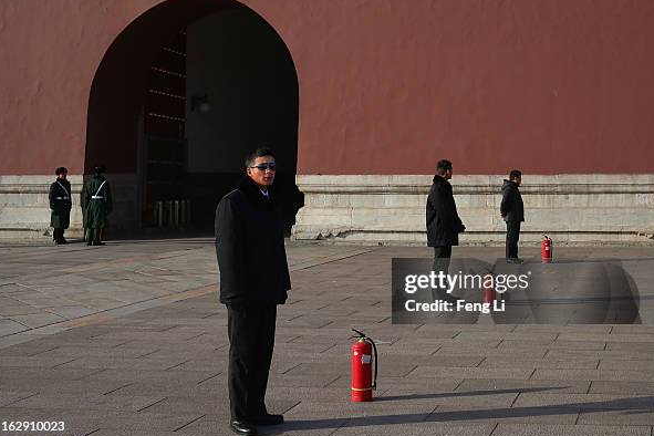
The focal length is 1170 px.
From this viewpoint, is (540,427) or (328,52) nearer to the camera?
(540,427)

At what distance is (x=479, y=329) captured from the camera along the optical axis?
10052 millimetres

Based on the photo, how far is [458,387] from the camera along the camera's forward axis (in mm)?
7433

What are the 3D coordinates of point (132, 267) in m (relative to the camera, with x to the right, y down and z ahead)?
(-2.61, 0.66, 15.64)

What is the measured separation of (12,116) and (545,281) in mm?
11409

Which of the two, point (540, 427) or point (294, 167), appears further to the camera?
point (294, 167)

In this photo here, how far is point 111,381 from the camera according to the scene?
25.5 ft

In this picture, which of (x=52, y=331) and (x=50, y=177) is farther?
(x=50, y=177)

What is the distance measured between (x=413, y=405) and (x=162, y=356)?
253cm

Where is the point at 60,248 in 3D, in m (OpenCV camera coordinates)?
(-4.46, 0.51, 19.56)

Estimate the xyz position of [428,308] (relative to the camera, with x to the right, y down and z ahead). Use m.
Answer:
(1.01, 0.90, 11.62)

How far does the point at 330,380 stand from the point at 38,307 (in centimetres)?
487

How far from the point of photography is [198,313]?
11303mm

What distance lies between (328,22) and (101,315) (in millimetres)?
9994

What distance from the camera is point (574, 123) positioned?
62.8 feet

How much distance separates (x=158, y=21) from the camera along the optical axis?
2118cm

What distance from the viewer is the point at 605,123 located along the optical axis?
62.6 feet

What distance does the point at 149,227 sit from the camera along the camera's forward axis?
22.7 metres

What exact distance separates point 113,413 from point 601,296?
713 cm

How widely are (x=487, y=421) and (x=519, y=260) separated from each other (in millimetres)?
9643

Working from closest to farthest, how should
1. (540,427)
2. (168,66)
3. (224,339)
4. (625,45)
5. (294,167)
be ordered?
(540,427)
(224,339)
(625,45)
(168,66)
(294,167)

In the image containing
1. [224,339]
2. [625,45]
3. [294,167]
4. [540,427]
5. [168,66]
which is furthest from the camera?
[294,167]

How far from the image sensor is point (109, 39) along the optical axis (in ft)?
68.1
